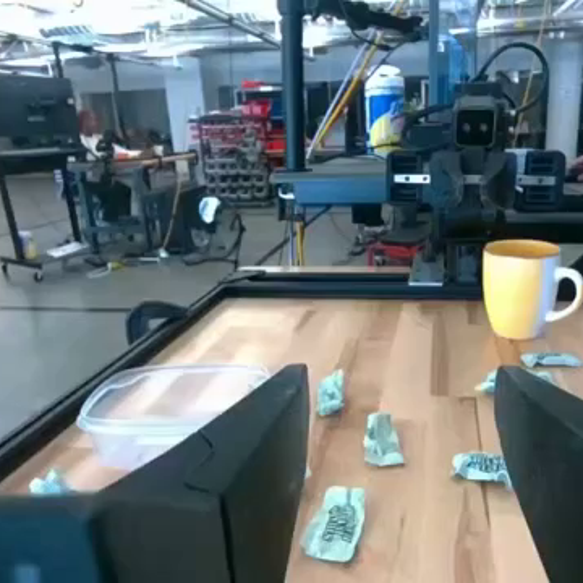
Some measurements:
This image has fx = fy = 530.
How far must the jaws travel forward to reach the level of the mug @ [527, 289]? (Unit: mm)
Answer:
350 millimeters
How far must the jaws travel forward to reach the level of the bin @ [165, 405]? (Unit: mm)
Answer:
252 millimeters
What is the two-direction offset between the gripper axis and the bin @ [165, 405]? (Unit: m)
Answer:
0.157 meters to the left; 0.160 meters down
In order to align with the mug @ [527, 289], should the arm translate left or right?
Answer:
right
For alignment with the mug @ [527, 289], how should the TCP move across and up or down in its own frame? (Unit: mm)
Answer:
142 millimeters to the right; 99 millimeters down
